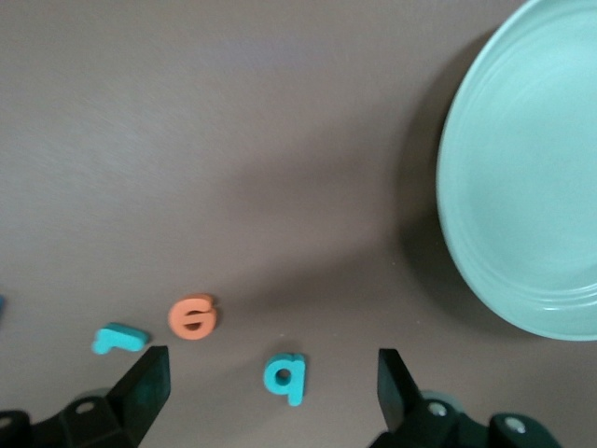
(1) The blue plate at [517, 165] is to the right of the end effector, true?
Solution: yes
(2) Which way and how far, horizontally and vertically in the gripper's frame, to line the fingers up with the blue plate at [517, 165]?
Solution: Go 13.5 cm right and 8.9 cm up.
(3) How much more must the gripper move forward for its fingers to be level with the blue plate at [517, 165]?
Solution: 5.1 cm from the fingertips.
